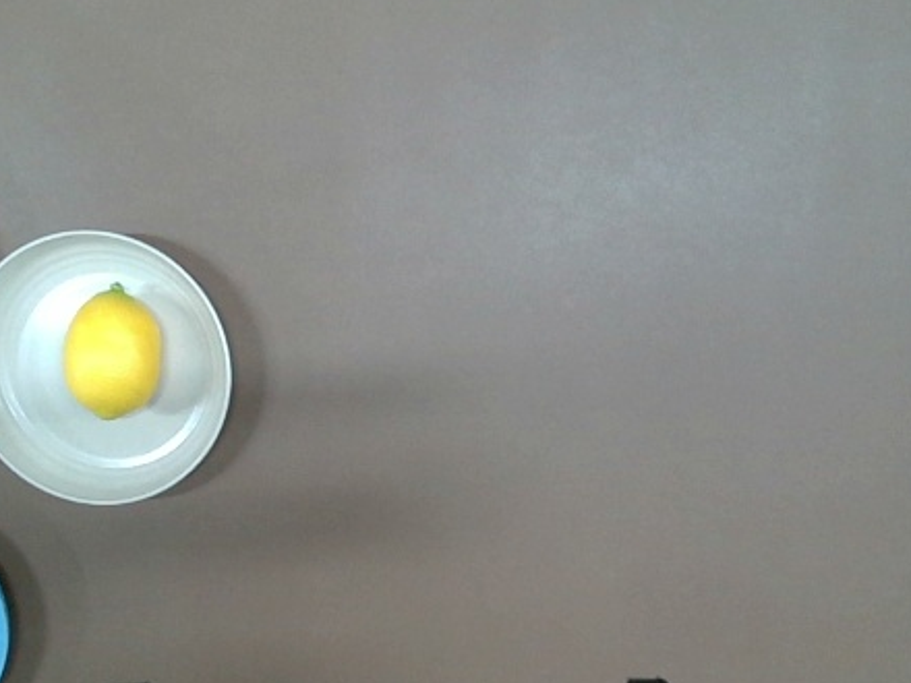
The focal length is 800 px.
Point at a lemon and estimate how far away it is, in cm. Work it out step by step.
Location: (112, 344)
Edge pixels: (111, 286), (111, 419)
Size in the image = 419 - 286 = 133 px
True size ~ 9.1 cm
Depth = focal length * true size / size in the image = 800 * 9.1 / 133 = 54.7 cm
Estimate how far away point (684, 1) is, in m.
0.54
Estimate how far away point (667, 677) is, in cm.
62.1
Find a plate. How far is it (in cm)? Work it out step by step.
Location: (71, 454)
Edge pixels: (2, 459), (187, 275)
Size in the image = sqrt((187 - 2)**2 + (459 - 275)**2) = 261 px
True size ~ 19.9 cm
Depth = focal length * true size / size in the image = 800 * 19.9 / 261 = 61.0 cm
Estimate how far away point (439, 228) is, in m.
0.57
